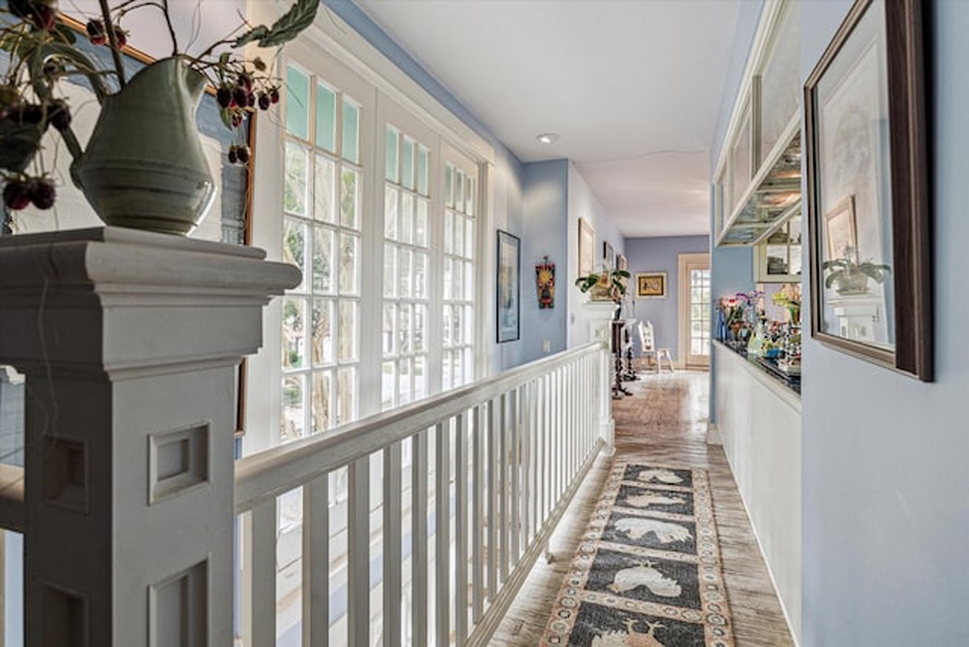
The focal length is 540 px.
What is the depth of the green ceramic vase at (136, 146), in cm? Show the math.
Endpoints: (168, 57), (169, 234)
Physical size ≈ 17.3 cm
Size in the image = √((169 - 168)² + (234 - 57)²) = 177 px
Distance = focal length × physical size / size in the image = 540 × 17.3 / 177 = 52.8 cm
